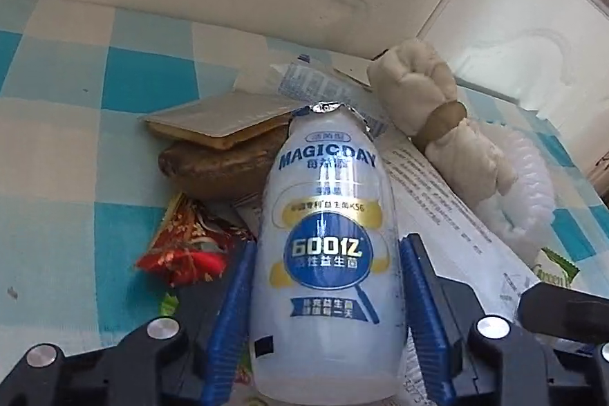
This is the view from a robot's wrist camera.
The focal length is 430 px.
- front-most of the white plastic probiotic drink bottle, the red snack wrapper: The white plastic probiotic drink bottle.
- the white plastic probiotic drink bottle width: 0.037 meters.
